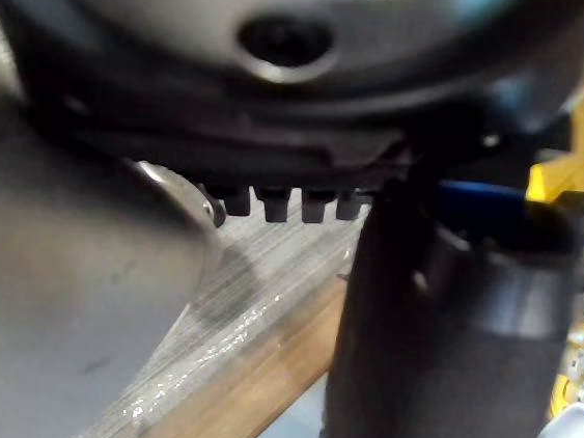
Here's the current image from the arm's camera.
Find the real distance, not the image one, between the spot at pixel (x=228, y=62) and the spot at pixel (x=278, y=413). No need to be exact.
57 centimetres
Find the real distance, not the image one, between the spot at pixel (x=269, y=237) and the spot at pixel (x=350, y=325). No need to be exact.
67 centimetres
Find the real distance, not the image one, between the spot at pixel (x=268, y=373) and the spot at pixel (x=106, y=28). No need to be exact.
63 centimetres
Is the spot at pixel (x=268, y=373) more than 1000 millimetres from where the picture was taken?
no
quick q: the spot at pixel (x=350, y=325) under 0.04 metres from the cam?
no
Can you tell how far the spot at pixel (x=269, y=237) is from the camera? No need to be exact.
74 centimetres
